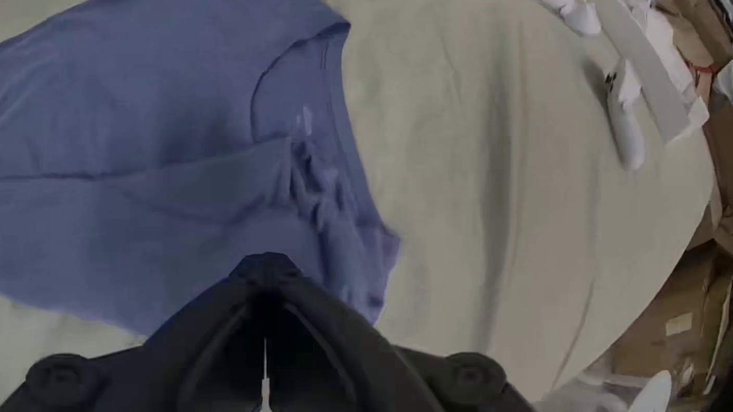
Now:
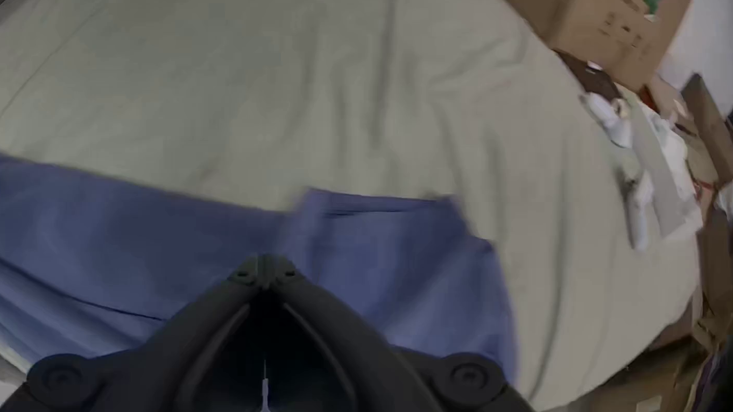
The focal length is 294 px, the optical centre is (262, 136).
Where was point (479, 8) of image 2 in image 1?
out of view
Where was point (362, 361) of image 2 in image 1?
on the gripper
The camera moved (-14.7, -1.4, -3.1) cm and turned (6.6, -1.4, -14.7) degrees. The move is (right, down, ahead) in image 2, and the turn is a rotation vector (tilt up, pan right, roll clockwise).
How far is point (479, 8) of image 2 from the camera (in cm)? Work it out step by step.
Match in image 1: out of view, so can't triangulate
Estimated depth: about 46.5 cm
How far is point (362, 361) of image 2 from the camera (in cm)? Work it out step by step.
Match in image 1: it moves with the camera, so can't triangulate
Estimated depth: about 4.7 cm
